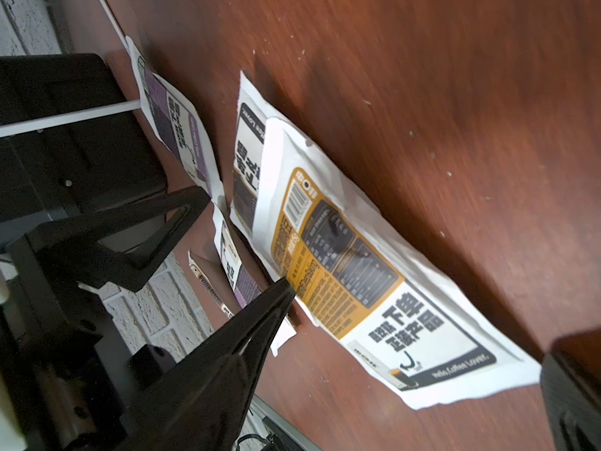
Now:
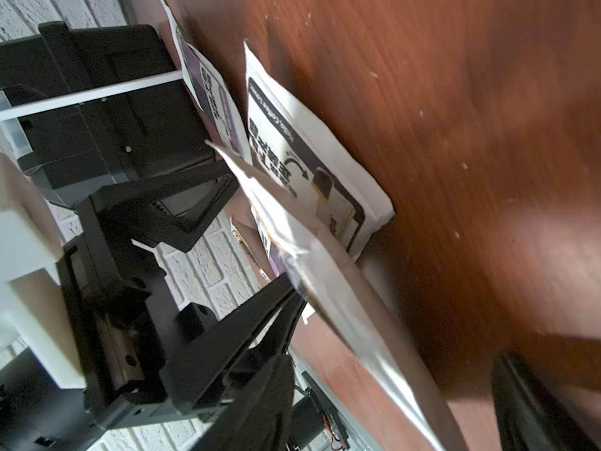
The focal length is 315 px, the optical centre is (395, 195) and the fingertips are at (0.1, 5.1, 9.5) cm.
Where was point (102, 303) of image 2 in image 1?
[44, 352]
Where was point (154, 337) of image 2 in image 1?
[107, 383]
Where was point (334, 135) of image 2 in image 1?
[325, 154]
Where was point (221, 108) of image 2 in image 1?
[189, 136]
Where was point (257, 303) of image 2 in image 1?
[233, 328]
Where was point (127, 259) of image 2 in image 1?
[73, 300]
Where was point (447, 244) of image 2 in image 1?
[433, 243]
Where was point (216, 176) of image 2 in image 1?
[175, 207]
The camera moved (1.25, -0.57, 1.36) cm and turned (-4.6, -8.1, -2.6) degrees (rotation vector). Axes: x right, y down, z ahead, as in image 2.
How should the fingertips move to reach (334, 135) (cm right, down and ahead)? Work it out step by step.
Same point in image 1: (325, 154)
Lens distortion: small
With the camera's turn undone = (325, 154) rotated by (4.6, 8.1, 2.6) degrees = (372, 127)
Disparity in x = 372 - 334 = 38 px
Pixels from centre = 372 - 395 = -23 px
Depth = (focal length * move right - pixels from centre * move ahead) / disparity = (315 * 1.25 - (-23) * 1.36) / 38 = (393.75 - (-31.28)) / 38 = 425.03 / 38 = 11.2 cm
Right of the camera = (x - centre x) * depth / focal length = (334 - 395) * 11.2 / 315 = -2.2 cm
Down from the camera = (y - centre y) * depth / focal length = (135 - 195) * 11.2 / 315 = -2.1 cm
Offset = (right, down, depth) - fingertips = (-2.2, -2.1, 11.2) - (0.1, 5.1, 9.5) = (-2.3, -7.2, 1.7) cm
If I closed now, would that point be between the fingertips? no
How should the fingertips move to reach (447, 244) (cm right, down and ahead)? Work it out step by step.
Same point in image 1: (433, 243)
Lens distortion: small
With the camera's turn undone = (433, 243) rotated by (4.6, 8.1, 2.6) degrees = (477, 221)
Disparity in x = 477 - 447 = 30 px
Pixels from centre = 477 - 395 = 82 px
Depth = (focal length * move right - pixels from centre * move ahead) / disparity = (315 * 1.25 - 82 * 1.36) / 30 = (393.75 - 111.52) / 30 = 282.23 / 30 = 9.4 cm
Right of the camera = (x - centre x) * depth / focal length = (447 - 395) * 9.4 / 315 = 1.6 cm
Down from the camera = (y - centre y) * depth / focal length = (244 - 195) * 9.4 / 315 = 1.5 cm
Offset = (right, down, depth) - fingertips = (1.6, 1.5, 9.4) - (0.1, 5.1, 9.5) = (1.5, -3.6, -0.1) cm
If I closed now, would that point be between the fingertips? no
